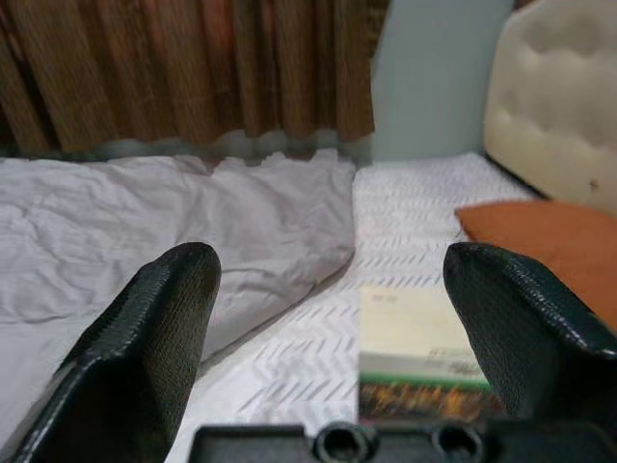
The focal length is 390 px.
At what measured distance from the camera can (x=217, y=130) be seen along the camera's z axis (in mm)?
1097

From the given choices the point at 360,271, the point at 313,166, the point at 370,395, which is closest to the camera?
the point at 370,395

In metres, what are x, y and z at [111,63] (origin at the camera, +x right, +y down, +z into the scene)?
(-0.556, -0.470, 1.100)

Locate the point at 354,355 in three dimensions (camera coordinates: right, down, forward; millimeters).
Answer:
(61, 166, 511)

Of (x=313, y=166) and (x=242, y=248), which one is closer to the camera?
(x=242, y=248)

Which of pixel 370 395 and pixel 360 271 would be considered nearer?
pixel 370 395

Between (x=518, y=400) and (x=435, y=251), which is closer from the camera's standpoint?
(x=518, y=400)

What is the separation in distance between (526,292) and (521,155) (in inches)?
38.69

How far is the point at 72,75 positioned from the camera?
1084 millimetres

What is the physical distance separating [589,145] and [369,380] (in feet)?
1.94

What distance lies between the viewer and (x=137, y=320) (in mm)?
64

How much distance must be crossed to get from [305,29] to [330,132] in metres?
0.29

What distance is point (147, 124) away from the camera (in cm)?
115.5

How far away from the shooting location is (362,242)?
0.78m

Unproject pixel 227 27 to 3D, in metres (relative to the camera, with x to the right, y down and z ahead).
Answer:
(-0.211, -0.527, 1.016)

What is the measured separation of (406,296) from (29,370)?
503 mm

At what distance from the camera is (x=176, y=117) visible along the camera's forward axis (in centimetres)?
106.4

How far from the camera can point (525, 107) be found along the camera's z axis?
88.8 cm

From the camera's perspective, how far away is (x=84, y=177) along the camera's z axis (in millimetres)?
1094

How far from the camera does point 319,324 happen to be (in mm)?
569

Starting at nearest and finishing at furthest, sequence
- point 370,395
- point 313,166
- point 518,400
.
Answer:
1. point 518,400
2. point 370,395
3. point 313,166

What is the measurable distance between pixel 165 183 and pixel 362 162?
22.67 inches

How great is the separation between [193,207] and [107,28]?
1.825 ft
